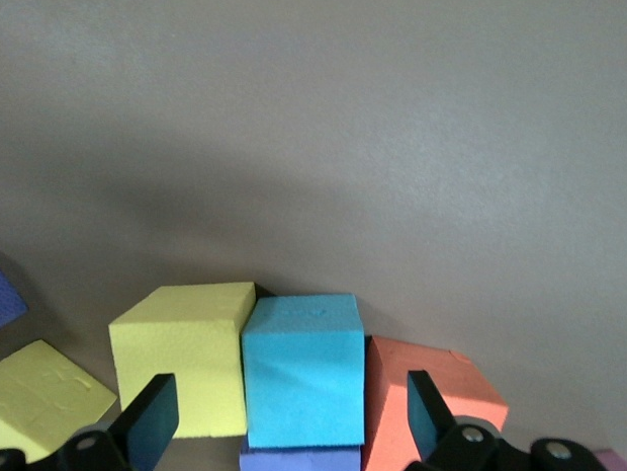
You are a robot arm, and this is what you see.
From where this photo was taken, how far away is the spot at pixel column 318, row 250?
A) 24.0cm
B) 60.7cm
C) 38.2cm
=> A
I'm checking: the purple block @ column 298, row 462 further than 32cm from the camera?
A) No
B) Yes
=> A
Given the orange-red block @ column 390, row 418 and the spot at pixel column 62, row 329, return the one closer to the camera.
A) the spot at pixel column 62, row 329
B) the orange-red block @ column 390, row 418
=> B
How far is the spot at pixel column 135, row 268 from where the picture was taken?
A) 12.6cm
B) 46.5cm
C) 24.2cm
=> C
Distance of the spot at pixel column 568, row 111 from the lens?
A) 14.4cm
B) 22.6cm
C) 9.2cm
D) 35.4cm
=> B
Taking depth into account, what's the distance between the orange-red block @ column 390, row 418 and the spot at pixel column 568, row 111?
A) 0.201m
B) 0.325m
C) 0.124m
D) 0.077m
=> A
